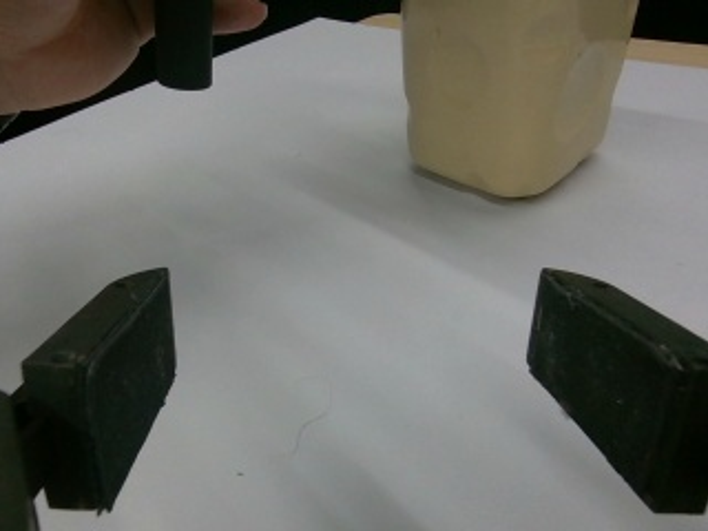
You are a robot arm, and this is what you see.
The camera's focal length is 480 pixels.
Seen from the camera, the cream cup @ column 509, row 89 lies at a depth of two hundred one millimetres.
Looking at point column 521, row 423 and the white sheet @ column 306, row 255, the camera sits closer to point column 521, row 423.
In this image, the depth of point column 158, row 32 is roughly one hundred ninety-one millimetres.
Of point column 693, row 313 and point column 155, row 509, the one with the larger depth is point column 693, row 313.
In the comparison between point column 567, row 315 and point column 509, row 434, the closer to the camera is point column 567, row 315.
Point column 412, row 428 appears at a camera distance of one hundred fifty-eight millimetres.
